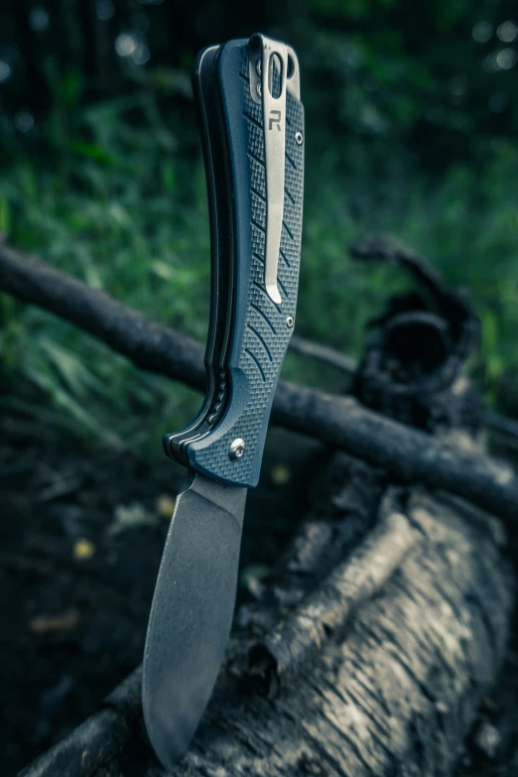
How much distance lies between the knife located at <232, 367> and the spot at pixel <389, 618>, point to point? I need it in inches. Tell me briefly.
It's about 4.3 inches.
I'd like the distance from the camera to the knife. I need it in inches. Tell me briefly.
I'd say 8.6 inches.
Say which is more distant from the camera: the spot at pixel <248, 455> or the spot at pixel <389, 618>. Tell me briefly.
The spot at pixel <389, 618> is further.
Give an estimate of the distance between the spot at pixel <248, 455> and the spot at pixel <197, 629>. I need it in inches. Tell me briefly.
They're about 2.0 inches apart.
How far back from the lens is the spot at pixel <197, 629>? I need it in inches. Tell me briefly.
I'd estimate 9.2 inches.
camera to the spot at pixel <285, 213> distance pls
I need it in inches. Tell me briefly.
I'd estimate 8.8 inches.
